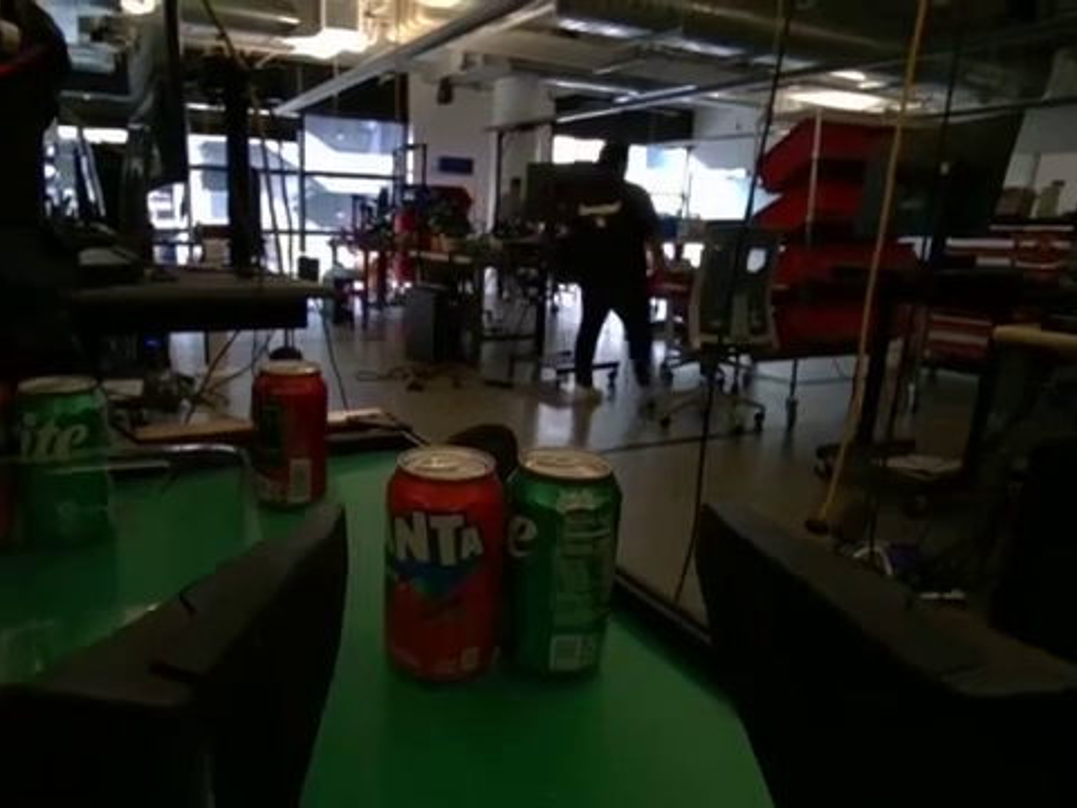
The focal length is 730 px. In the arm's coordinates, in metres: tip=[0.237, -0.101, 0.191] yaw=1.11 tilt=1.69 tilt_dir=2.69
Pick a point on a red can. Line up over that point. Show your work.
Red can: pixel (445, 562)
Where the gripper would land: below the picture
Offset right in the picture ~ -0.004 m
Offset up in the picture ~ 0.255 m
Picture right, in the arm's axes = (cos(yaw), sin(yaw)) = (cos(1.11), sin(1.11)) = (0.445, 0.896)
Picture up, in the arm's axes = (-sin(yaw), cos(yaw)) = (-0.896, 0.445)
Move = offset right * picture right + offset up * picture up = -0.004 * (0.445, 0.896) + 0.255 * (-0.896, 0.445) = (-0.230, 0.110) m
New position = tip + move = (0.237, -0.101) + (-0.230, 0.110) = (0.007, 0.009) m
Length of the move = sqrt((-0.230)**2 + 0.110**2) = 0.255 m
Lined up before moving (within 0.02 m)? 0.255 >= 0.02, so no
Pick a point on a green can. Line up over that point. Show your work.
Green can: pixel (564, 562)
Where the gripper would land: below the picture
Offset right in the picture ~ 0.060 m
Offset up in the picture ~ 0.261 m
Picture right, in the arm's axes = (cos(yaw), sin(yaw)) = (cos(1.11), sin(1.11)) = (0.445, 0.896)
Picture up, in the arm's axes = (-sin(yaw), cos(yaw)) = (-0.896, 0.445)
Move = offset right * picture right + offset up * picture up = 0.060 * (0.445, 0.896) + 0.261 * (-0.896, 0.445) = (-0.207, 0.170) m
New position = tip + move = (0.237, -0.101) + (-0.207, 0.170) = (0.030, 0.069) m
Length of the move = sqrt((-0.207)**2 + 0.170**2) = 0.268 m
Lined up before moving (within 0.02 m)? 0.268 >= 0.02, so no
